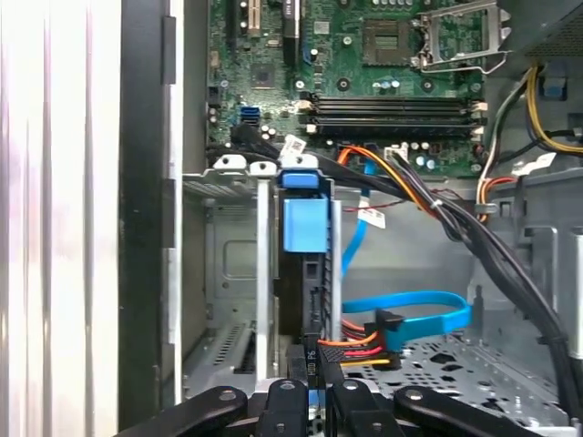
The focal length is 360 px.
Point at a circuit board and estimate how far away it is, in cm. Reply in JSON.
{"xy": [359, 43], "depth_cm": 31.9}
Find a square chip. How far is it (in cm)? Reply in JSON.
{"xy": [261, 72], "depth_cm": 31.7}
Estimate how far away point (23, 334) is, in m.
0.334
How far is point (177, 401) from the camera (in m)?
0.167
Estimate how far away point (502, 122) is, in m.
0.316
